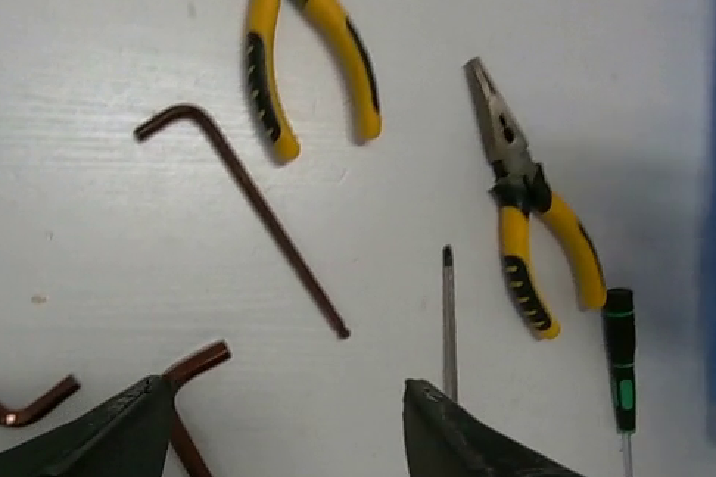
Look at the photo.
To open up space between the gripper and the brown hex key located at [217, 354], which way should the gripper move sideways?
1. right
2. left
1
Going by the picture alone, is the brown hex key located at [217, 354] up or down from the pliers located at [520, 192]? Choose one.
1. up
2. down
2
Which way along the image's horizontal axis does the brown hex key located at [217, 354] need to go to meet the pliers located at [520, 192]? Choose left or right.
1. right
2. left
1
